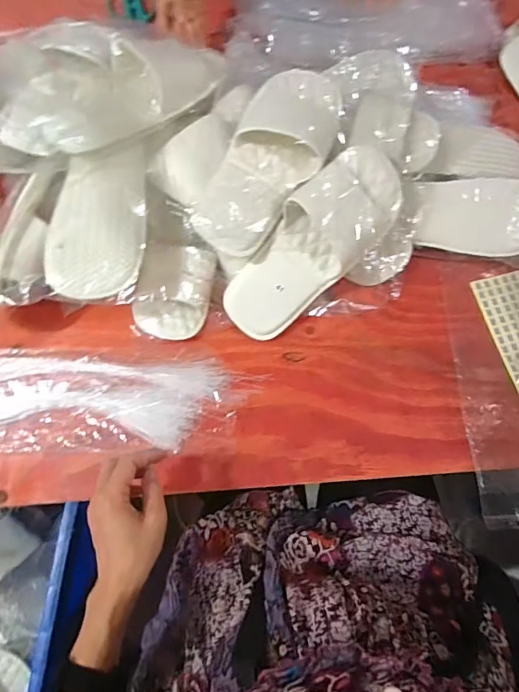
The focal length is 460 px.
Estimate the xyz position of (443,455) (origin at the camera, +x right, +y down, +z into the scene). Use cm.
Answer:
(23.1, 13.9, 55.8)

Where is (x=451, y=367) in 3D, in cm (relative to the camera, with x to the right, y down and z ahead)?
(25.8, 3.0, 60.1)

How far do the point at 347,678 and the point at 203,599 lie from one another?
233 mm

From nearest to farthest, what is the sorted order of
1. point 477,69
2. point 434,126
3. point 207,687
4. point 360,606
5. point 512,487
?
point 207,687
point 360,606
point 512,487
point 434,126
point 477,69

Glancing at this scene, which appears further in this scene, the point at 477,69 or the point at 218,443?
the point at 477,69

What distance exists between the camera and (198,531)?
55.2 centimetres

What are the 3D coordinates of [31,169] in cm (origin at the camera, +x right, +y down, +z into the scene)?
(-30.2, -23.4, 65.1)

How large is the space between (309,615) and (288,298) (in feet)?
1.19

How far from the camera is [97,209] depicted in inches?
22.16

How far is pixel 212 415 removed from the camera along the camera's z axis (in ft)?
1.91

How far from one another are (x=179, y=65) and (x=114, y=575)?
61.7 centimetres

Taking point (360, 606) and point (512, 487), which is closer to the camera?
point (360, 606)

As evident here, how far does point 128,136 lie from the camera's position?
0.62m

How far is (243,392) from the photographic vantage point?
589 millimetres

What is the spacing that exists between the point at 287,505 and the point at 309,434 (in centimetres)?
9.6

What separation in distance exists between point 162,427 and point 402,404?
0.30 metres

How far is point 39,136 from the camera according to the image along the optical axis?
596 mm

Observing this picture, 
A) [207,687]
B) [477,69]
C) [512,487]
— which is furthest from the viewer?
[477,69]

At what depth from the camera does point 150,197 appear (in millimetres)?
585

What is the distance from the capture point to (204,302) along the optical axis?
0.63 m

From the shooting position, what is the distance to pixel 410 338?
620 mm

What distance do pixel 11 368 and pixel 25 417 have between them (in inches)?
2.59

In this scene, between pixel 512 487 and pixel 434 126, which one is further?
pixel 434 126
